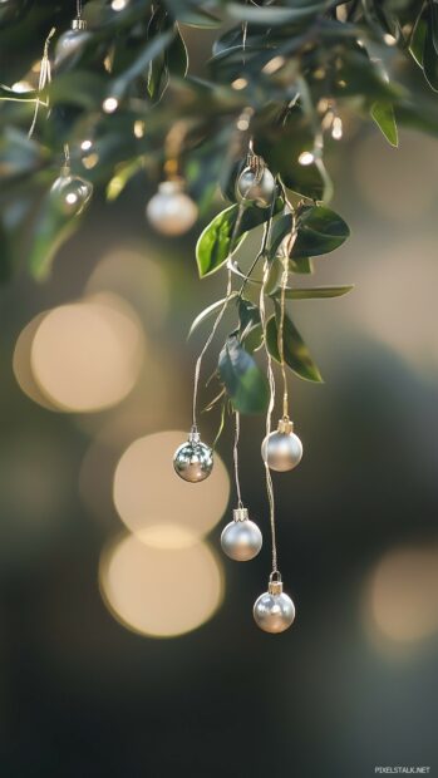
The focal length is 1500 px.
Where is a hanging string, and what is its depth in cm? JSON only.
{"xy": [267, 420], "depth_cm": 106.7}
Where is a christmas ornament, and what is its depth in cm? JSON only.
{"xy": [70, 191], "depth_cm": 87.5}
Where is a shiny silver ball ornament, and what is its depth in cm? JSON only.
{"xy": [274, 609], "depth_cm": 115.1}
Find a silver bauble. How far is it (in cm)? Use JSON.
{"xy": [172, 208], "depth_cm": 88.5}
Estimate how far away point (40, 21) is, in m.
1.037
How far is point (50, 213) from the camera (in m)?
0.835
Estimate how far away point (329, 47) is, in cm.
84.8
